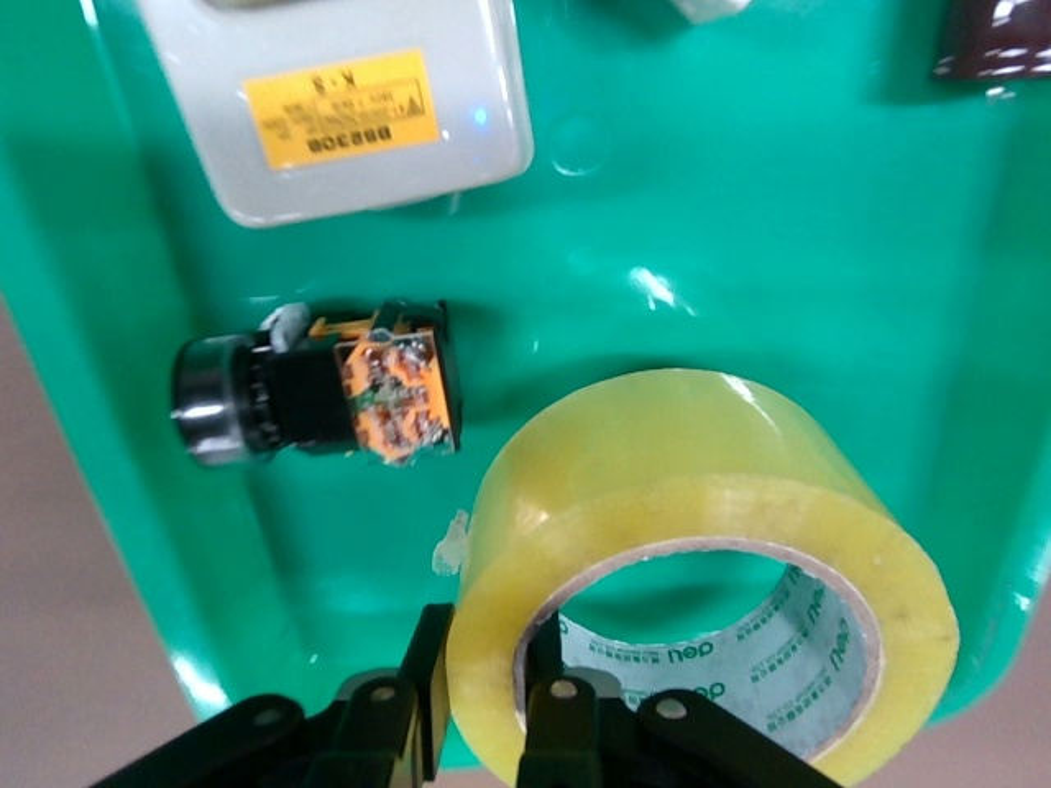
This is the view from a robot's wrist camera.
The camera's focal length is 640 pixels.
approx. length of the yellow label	3.0 centimeters
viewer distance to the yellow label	10.5 centimeters
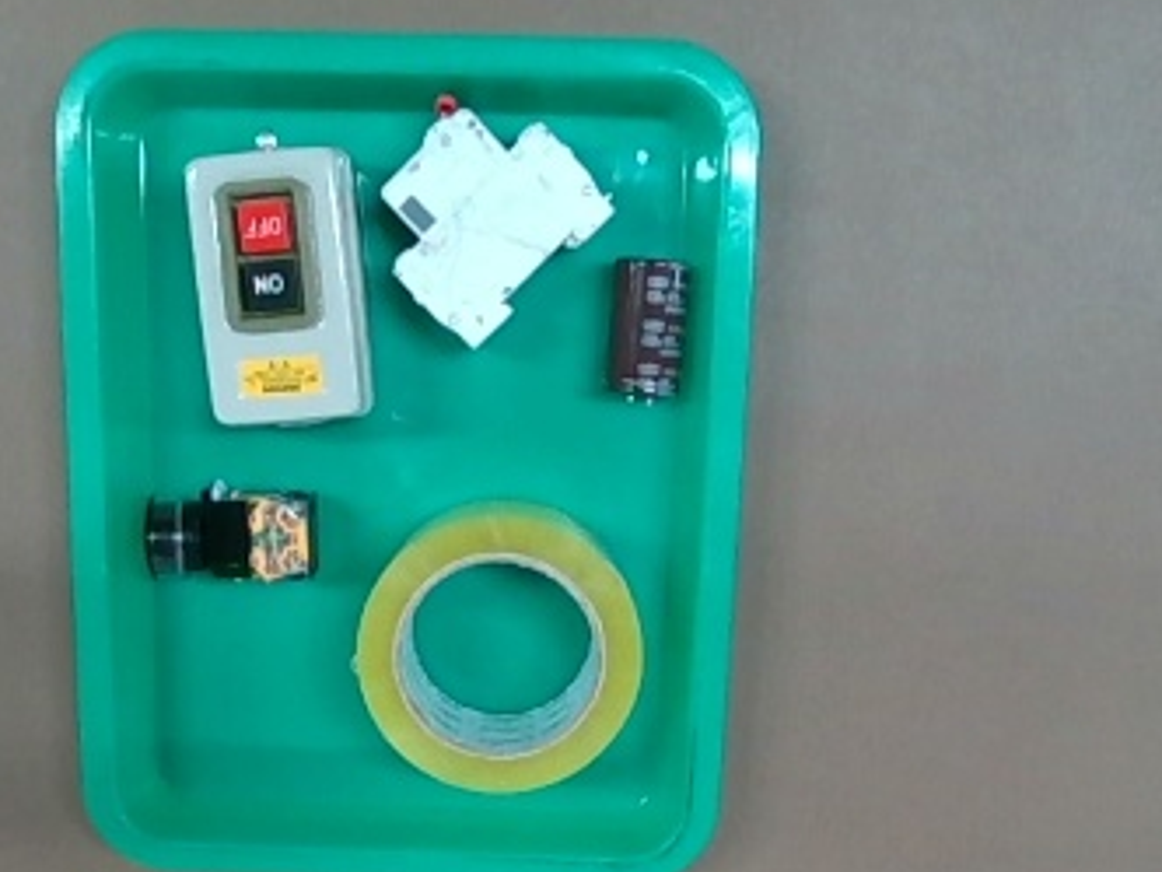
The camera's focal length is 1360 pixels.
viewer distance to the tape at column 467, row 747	53.8 centimeters
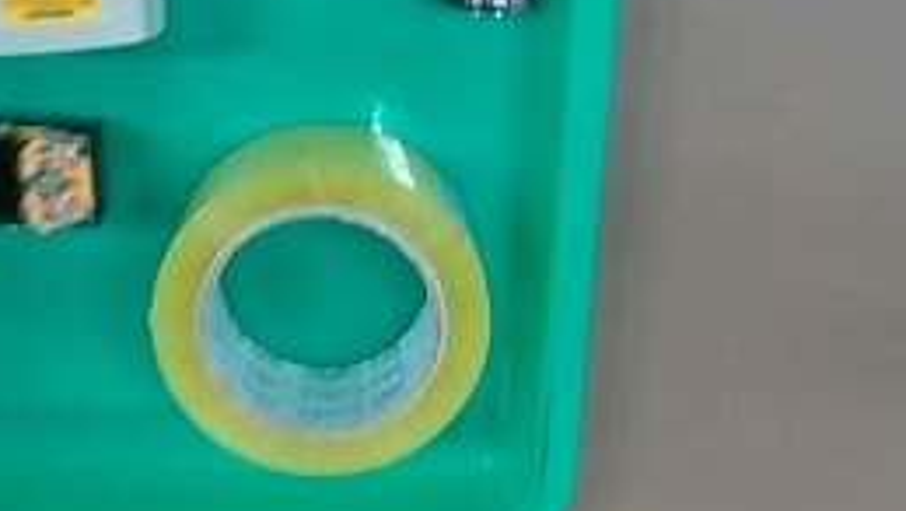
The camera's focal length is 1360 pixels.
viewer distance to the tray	51.0 centimeters
